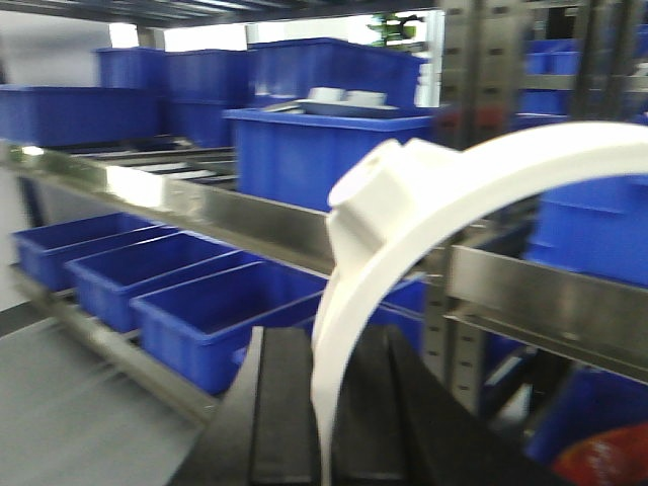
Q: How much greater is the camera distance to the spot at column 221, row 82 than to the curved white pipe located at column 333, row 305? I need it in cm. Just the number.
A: 152.7
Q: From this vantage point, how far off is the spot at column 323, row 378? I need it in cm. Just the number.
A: 9.1
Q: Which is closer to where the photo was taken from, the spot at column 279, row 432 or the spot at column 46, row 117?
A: spot at column 279, row 432
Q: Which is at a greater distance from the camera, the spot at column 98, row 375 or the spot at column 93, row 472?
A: spot at column 98, row 375
